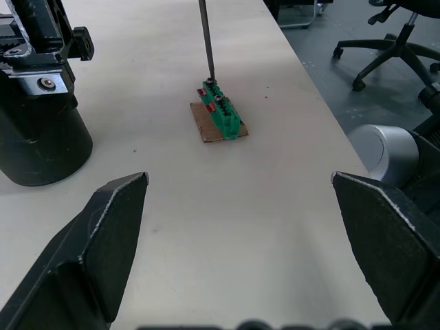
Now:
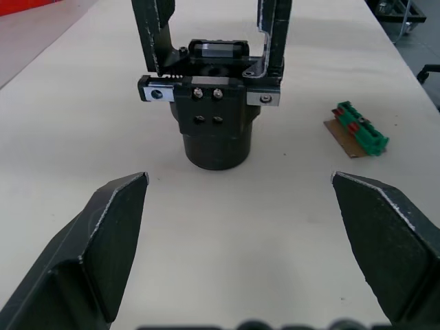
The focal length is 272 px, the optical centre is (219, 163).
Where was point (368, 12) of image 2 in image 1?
out of view
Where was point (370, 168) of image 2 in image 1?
[230, 151]
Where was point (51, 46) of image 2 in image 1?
out of view
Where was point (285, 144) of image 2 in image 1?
[136, 138]
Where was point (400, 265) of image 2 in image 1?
on the gripper
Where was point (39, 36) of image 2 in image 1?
out of view
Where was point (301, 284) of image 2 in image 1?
[123, 318]
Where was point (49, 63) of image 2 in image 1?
out of view
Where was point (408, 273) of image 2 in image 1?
on the gripper
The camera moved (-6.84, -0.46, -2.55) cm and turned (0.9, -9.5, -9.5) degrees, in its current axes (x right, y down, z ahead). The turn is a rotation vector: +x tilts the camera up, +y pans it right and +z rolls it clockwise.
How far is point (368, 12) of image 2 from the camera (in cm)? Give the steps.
Match in image 1: out of view, so can't triangulate
Depth by eye ≈ 35.9 cm
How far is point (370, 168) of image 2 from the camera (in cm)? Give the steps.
Match in image 1: (230, 151)
Lens distortion: small
Without the rotation = (230, 151) rotated by (-0.9, 9.5, 9.5) degrees = (277, 161)
Shift in x = 277 − 370 = -93 px
Pixels from centre = 277 − 219 = 58 px
Depth = (focal length × move right − pixels from centre × move ahead) ÷ shift = (272 × (-6.84) − 58 × (-2.55)) ÷ (-93) = (-1860.48 − (-147.9)) ÷ (-93) = -1712.58 ÷ (-93) = 18.4 cm
